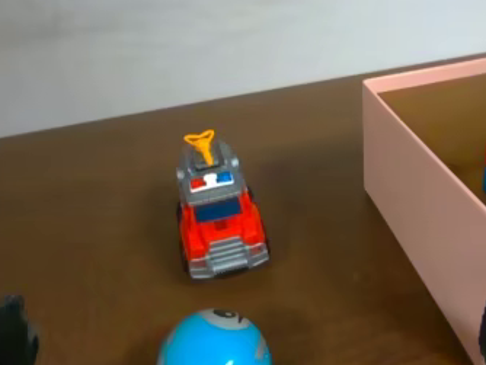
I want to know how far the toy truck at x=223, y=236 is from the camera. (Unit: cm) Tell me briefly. About 32.9 cm from the camera.
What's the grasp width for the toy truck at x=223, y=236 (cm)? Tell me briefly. Looks like 5.7 cm.
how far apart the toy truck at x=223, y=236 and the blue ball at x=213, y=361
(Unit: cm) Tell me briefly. About 11.1 cm apart.
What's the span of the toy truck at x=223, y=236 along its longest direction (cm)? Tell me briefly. About 10.8 cm.
